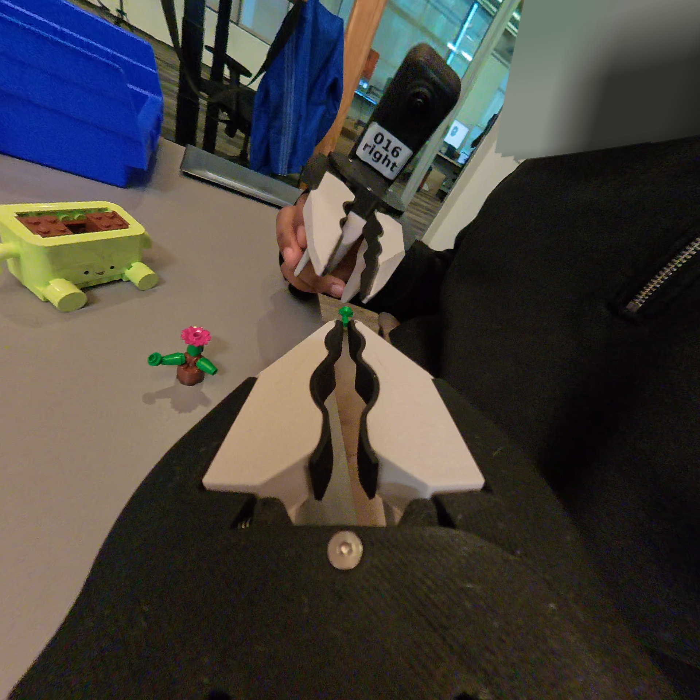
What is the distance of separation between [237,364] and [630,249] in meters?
0.266

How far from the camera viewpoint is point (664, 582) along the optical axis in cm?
13.1

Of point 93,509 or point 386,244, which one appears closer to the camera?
point 93,509

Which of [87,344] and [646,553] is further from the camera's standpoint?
[87,344]

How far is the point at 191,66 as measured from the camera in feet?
3.882

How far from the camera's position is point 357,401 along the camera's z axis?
244mm

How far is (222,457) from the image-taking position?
7.0 cm

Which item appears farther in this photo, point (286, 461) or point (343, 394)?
point (343, 394)

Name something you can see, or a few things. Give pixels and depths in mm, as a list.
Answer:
- blue bin [76, 94]: 240 mm
- pink flower [189, 360]: 173 mm
- grey table [76, 435]: 141 mm
- lime-green planter [76, 242]: 170 mm

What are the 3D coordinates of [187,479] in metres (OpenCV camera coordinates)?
(-0.036, 0.029, 0.065)

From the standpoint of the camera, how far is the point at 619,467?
0.147 metres

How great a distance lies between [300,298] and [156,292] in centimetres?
12.5

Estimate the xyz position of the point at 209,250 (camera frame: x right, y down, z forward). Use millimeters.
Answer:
(-140, -99, 292)

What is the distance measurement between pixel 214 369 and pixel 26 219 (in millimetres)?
131

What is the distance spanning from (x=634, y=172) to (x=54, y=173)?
1.541ft

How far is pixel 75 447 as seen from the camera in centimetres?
13.7

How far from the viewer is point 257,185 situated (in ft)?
1.437

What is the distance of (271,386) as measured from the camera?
0.299 ft
